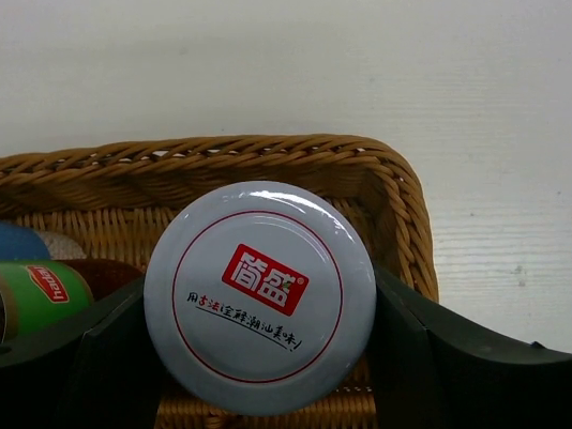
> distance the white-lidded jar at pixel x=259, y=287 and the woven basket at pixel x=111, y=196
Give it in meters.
0.180
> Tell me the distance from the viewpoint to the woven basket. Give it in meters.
0.252
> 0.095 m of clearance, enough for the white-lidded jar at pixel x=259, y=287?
yes
